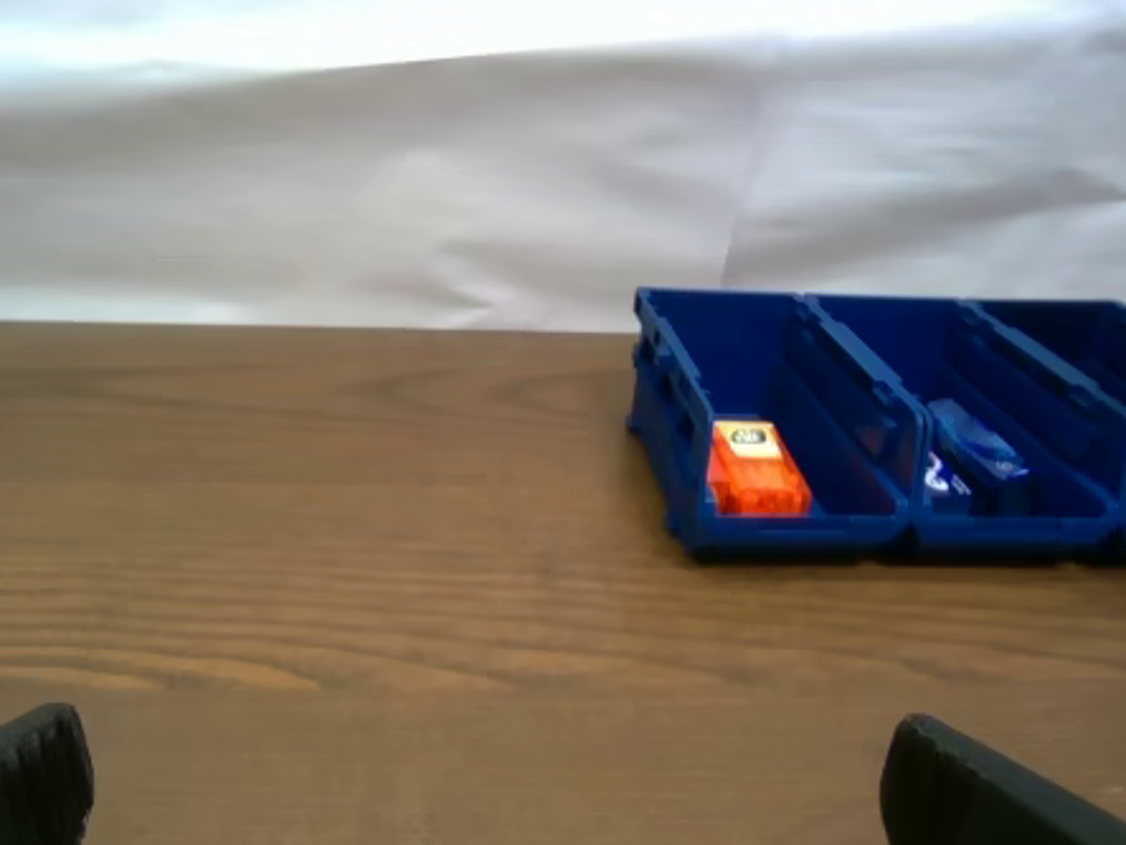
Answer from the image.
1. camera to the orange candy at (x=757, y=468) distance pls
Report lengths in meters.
Roughly 0.401 m from the viewpoint.
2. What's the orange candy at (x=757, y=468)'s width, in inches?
Looks like 1.7 in.
